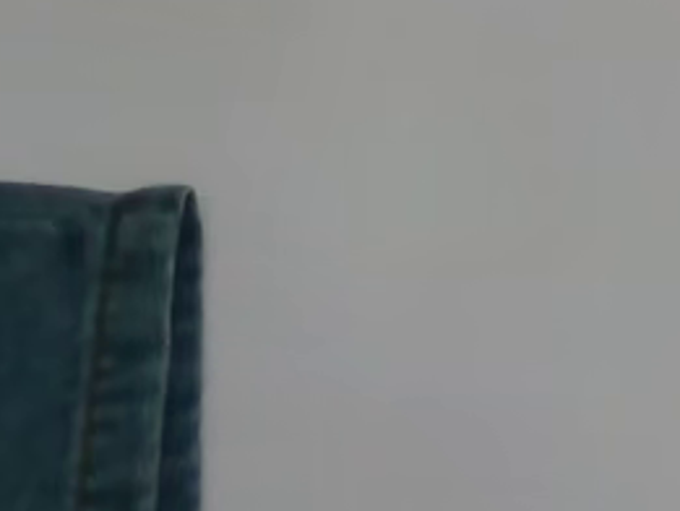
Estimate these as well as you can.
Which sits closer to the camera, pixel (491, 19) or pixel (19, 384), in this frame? pixel (19, 384)
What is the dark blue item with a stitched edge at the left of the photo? It is a piece of denim clothing, only part of which is visible.
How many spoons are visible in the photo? There are no spoons visible in the photo.
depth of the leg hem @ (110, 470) 33.6 cm
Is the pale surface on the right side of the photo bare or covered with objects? Bare
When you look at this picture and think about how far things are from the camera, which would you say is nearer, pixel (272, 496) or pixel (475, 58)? pixel (272, 496)
